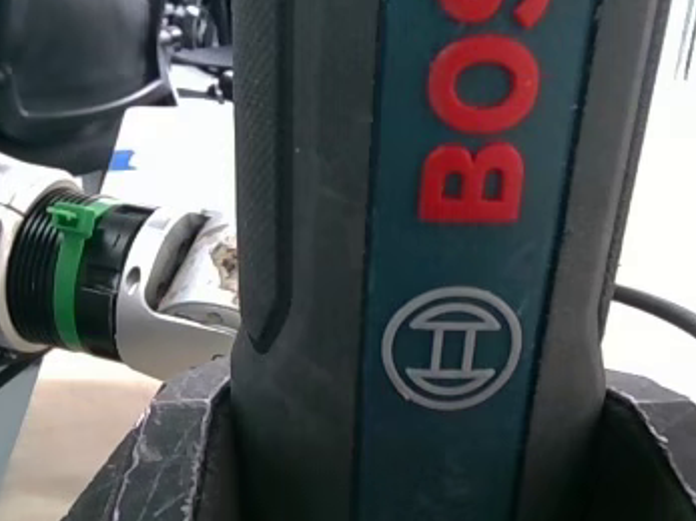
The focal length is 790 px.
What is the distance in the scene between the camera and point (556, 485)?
0.247 feet

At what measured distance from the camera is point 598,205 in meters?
0.064

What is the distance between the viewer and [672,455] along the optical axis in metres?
0.067

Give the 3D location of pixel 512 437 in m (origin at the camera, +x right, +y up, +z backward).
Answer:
(0.015, -0.016, -0.069)

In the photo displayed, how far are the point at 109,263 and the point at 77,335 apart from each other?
0.096ft

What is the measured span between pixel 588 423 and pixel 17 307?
0.231 meters

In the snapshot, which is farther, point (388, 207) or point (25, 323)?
point (25, 323)

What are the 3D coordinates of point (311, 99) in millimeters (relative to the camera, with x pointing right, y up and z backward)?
(-3, 12, -61)

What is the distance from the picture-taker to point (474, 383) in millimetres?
66

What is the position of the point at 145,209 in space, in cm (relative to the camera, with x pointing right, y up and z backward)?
(-7.0, 1.8, -27.2)

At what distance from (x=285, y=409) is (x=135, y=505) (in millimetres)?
15

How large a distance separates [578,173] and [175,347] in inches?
8.07

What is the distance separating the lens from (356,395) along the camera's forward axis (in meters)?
0.067

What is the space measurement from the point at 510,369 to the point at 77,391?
1.012 feet

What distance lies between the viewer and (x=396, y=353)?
6.5 centimetres

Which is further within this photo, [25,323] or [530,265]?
[25,323]

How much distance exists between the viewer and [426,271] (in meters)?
0.062

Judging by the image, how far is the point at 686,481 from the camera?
0.064 meters

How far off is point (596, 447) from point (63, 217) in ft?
0.723

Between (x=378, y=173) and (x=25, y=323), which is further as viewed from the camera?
(x=25, y=323)

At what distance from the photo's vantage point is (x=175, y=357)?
0.829ft
